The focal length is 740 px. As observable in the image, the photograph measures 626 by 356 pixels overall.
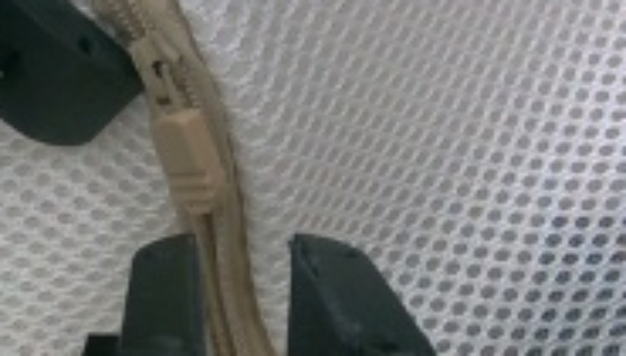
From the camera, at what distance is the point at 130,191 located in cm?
14.1

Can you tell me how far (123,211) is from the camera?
14.1cm

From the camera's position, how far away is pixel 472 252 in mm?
166

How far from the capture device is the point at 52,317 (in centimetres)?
13.3

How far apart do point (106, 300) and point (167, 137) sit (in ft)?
0.116

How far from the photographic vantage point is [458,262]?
0.535ft

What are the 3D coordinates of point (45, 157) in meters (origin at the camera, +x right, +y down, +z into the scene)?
(-0.052, -0.004, 0.139)

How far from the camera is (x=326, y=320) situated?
7.9 cm

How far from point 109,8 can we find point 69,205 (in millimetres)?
44

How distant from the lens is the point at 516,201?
0.184 metres

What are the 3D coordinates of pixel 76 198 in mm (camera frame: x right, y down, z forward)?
(-47, 4, 141)

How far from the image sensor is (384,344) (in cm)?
7.2

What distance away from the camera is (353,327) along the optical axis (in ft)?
0.245

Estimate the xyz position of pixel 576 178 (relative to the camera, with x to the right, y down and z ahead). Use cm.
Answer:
(6.1, 0.1, 18.7)
